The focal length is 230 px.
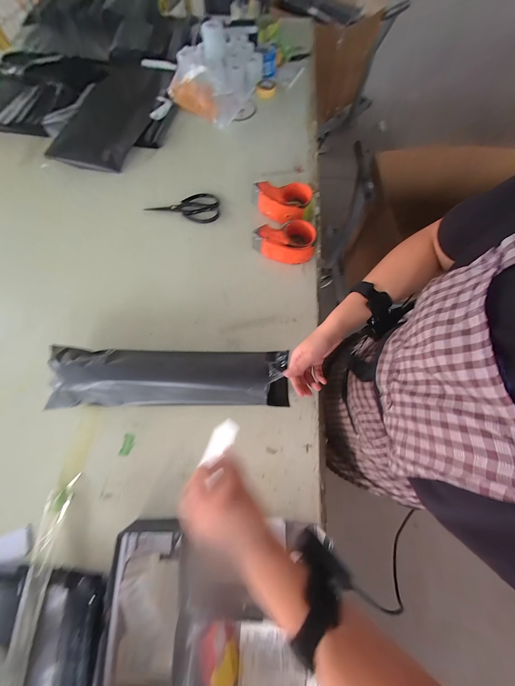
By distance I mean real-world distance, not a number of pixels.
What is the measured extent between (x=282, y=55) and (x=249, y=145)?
43.0 cm

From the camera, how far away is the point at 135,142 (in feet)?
2.400

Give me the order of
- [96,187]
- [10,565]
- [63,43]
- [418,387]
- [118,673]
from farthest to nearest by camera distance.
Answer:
[63,43]
[96,187]
[10,565]
[118,673]
[418,387]

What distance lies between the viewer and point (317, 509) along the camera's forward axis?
1.406 feet

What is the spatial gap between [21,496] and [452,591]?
44.34 inches

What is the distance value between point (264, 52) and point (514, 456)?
1.333m

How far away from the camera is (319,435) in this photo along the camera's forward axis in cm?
47.0

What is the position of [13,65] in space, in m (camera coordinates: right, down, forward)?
(-0.969, -1.101, 0.896)

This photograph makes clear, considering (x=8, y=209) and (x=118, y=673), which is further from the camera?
(x=8, y=209)

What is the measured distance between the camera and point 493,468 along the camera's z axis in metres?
0.176

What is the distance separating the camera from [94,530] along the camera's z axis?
15.97 inches

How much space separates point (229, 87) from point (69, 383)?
3.450 feet

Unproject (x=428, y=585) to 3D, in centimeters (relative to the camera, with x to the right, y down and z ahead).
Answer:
(51.3, 72.8, 67.6)

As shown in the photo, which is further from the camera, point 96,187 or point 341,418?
point 96,187

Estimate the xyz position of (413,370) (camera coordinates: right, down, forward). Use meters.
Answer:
(0.189, 0.034, 0.273)

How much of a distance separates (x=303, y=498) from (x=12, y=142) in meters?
1.320

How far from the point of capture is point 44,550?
389 millimetres

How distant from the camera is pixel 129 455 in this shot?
0.452 m

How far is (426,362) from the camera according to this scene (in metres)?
0.243

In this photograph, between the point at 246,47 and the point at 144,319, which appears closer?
the point at 144,319

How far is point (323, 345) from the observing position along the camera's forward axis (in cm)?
38.3

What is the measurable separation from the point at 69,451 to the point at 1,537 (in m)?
0.162

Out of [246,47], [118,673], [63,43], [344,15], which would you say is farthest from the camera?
[344,15]
